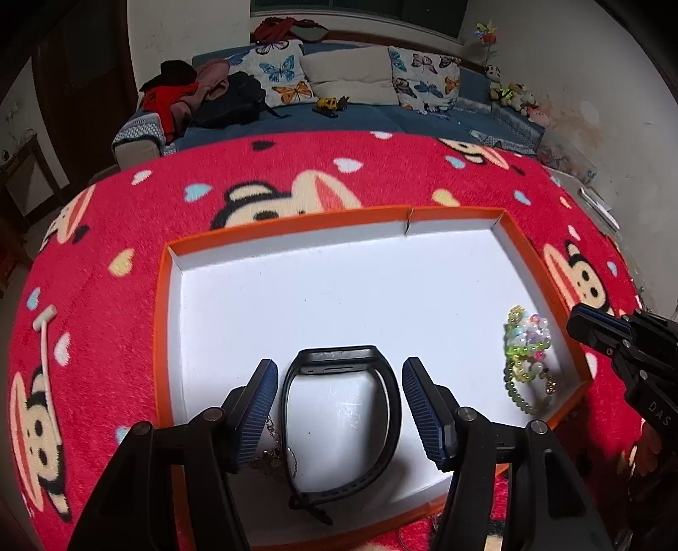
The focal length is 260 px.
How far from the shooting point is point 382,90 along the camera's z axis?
48.76 inches

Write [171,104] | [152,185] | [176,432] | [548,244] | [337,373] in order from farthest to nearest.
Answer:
[171,104]
[548,244]
[152,185]
[337,373]
[176,432]

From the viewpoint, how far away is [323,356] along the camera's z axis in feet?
0.433

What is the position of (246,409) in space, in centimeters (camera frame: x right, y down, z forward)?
(-3.4, 4.1, 8.3)

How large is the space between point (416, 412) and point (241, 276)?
143 mm

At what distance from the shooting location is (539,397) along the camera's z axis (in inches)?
6.03

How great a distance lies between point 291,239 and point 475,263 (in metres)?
0.159

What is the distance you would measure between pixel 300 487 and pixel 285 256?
0.510ft

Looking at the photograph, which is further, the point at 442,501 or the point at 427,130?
the point at 427,130

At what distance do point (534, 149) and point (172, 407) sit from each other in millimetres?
2192

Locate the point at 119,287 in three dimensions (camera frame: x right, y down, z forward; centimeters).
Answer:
(-18.7, -0.6, 16.2)

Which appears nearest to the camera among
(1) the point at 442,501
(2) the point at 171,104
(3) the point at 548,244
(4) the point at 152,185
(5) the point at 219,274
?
(1) the point at 442,501

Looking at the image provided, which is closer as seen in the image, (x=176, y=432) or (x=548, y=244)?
(x=176, y=432)

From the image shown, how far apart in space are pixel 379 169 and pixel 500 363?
0.759ft

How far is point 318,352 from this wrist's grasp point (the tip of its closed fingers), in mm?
12

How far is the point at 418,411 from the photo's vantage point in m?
0.095

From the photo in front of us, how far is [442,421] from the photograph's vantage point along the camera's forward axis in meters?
0.074

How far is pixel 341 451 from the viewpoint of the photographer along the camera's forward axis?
0.129 metres

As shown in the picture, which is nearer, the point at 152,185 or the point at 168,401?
the point at 168,401

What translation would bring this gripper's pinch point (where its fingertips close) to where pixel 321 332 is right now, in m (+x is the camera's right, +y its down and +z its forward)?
(-0.011, -0.011, 0.033)

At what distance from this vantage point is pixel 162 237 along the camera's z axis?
191 millimetres

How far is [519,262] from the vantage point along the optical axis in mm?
211

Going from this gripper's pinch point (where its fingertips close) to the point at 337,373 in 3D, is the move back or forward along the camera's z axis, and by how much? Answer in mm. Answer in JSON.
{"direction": "forward", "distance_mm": 21}

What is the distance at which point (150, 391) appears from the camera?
12.9 centimetres

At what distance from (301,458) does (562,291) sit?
31.0 centimetres

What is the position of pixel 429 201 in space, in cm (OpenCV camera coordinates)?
(9.3, -9.7, 24.8)

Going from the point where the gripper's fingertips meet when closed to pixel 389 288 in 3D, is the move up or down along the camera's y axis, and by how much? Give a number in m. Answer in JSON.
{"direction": "up", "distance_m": 0.039}
